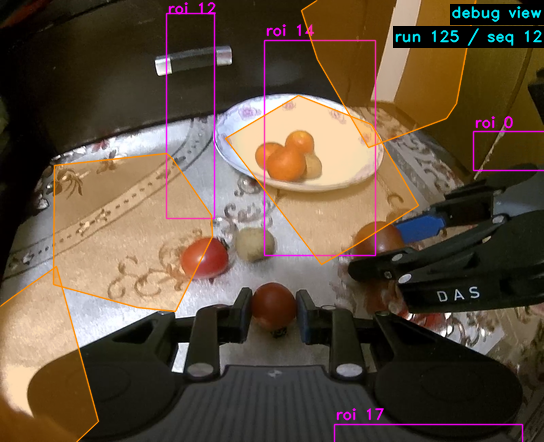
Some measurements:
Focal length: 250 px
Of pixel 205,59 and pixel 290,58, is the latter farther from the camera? Yes
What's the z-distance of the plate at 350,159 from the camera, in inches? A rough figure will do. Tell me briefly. From the viewpoint of this photo, the plate at 350,159 is 10 in away.
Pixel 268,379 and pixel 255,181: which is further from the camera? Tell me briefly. Seen from the camera, of pixel 268,379 and pixel 255,181 the further one is pixel 255,181.
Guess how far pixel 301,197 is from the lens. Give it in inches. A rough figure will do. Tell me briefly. From the viewpoint of this photo, pixel 301,197 is 9 in away.
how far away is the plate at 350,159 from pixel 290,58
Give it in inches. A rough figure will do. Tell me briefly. The vector from pixel 290,58 to the plate at 350,159 has a length of 6 in.
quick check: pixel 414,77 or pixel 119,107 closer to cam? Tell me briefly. For pixel 414,77 versus pixel 119,107, closer to the camera is pixel 119,107.
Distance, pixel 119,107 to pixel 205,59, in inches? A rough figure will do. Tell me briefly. Pixel 205,59 lies at a distance from pixel 119,107 of about 5 in.
